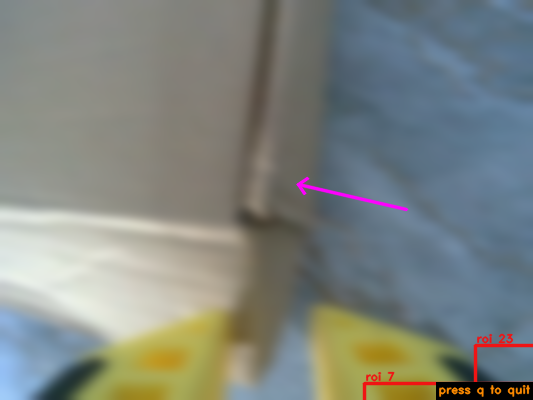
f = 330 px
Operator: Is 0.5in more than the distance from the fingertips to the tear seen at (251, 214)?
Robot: No.
